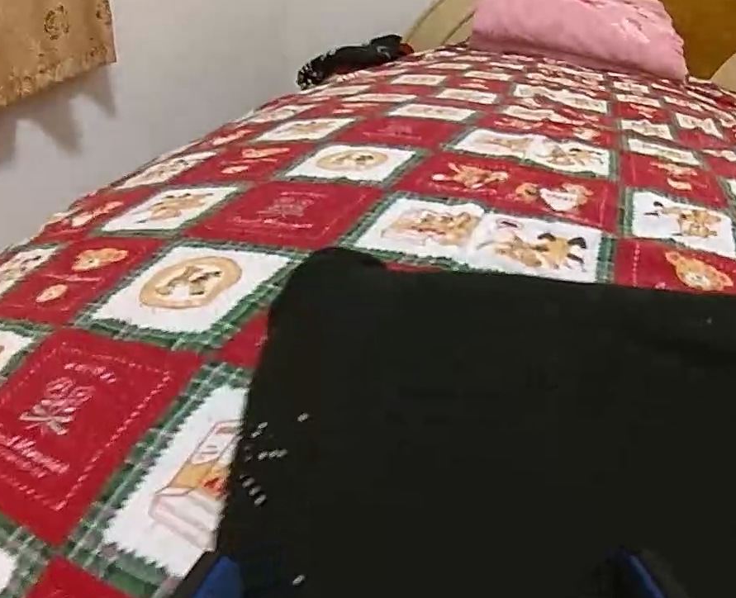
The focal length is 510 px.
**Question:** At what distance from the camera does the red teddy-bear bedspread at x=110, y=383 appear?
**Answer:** 0.190 meters

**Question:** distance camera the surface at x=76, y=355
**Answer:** 0.208 meters

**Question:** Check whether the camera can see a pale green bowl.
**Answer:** no

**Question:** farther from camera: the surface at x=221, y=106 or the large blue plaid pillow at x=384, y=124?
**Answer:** not in view

